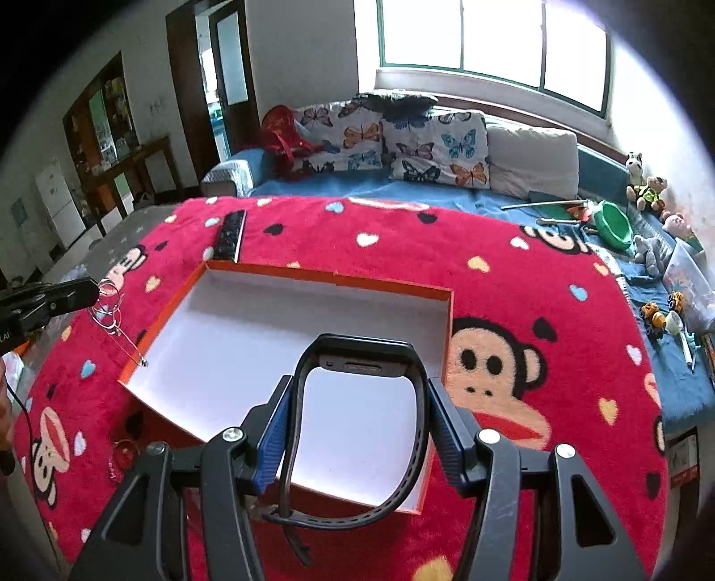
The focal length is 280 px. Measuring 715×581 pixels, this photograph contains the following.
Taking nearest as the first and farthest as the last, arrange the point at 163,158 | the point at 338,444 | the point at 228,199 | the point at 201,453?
1. the point at 201,453
2. the point at 338,444
3. the point at 228,199
4. the point at 163,158

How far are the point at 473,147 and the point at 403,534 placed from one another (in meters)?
1.609

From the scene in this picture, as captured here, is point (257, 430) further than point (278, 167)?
No

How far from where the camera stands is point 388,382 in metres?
0.219

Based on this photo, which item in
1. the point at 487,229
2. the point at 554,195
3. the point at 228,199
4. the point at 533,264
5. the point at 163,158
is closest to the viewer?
the point at 533,264

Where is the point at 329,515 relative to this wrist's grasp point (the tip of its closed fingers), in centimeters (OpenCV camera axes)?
(-2.1, 10.6, 2.1)

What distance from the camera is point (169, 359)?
0.801 feet

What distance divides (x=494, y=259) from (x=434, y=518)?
30.3 cm

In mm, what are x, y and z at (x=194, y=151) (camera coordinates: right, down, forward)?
(-1528, -1469, 1909)

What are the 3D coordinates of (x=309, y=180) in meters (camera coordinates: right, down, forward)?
(-0.270, -0.703, 1.373)

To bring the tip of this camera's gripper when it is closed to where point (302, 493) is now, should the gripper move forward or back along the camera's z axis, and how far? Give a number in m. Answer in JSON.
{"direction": "forward", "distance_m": 0.033}

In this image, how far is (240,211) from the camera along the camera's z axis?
0.425m

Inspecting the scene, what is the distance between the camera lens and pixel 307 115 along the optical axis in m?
1.332

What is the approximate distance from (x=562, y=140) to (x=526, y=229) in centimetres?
132.2

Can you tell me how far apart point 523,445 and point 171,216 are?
71.0cm

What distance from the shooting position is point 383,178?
4.411ft

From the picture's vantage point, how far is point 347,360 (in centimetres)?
11.3

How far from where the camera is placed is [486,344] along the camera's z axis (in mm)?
239

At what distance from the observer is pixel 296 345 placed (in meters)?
0.250

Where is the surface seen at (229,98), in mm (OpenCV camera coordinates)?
(-1250, -2034, 1841)

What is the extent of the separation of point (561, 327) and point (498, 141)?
1.433 metres

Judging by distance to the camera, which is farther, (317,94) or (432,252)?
(317,94)

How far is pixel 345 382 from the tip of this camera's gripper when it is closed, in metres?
0.096

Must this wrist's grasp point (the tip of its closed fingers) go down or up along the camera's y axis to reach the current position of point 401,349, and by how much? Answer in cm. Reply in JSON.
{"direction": "up", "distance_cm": 2.0}

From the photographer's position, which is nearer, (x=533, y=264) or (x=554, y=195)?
(x=533, y=264)

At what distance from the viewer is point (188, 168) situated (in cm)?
203.0

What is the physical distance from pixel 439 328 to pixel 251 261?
0.253 metres
